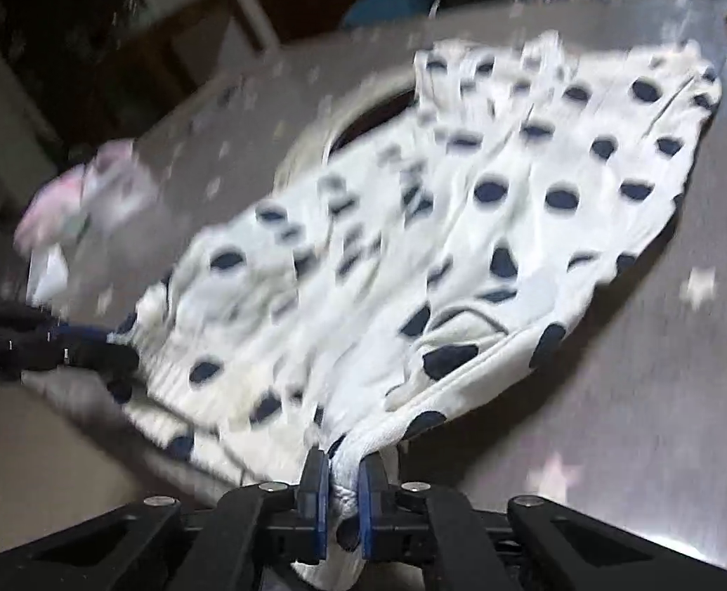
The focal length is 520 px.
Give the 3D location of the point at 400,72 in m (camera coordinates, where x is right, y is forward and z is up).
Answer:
(0.046, 0.593, 0.270)

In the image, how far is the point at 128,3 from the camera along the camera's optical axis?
2625mm

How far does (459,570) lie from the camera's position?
64 mm

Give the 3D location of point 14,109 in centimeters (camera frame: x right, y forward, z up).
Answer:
(-311.0, 376.0, 176.4)

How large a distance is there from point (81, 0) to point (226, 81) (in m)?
3.309

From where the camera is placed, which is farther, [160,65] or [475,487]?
[160,65]

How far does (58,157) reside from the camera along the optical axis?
4134 mm

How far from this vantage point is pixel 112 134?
3.784m

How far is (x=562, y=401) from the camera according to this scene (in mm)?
225

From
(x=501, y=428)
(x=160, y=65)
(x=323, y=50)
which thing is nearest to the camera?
(x=501, y=428)

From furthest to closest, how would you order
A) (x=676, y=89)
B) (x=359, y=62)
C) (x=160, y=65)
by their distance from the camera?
(x=160, y=65), (x=359, y=62), (x=676, y=89)

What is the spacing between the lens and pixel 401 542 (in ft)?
0.290

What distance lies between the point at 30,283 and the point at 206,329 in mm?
430

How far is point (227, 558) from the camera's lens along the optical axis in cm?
6.6

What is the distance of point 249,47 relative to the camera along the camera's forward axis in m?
2.862

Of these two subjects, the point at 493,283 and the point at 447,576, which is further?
the point at 493,283

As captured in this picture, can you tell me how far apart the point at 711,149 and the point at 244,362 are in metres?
0.343

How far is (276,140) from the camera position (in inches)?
22.56

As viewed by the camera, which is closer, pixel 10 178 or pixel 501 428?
pixel 501 428

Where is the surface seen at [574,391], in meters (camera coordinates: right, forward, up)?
(0.099, 0.227, -0.043)

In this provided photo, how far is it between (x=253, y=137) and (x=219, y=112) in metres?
0.192

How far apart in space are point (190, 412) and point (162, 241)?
0.997 feet

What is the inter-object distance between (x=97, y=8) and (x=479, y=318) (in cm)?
404.2
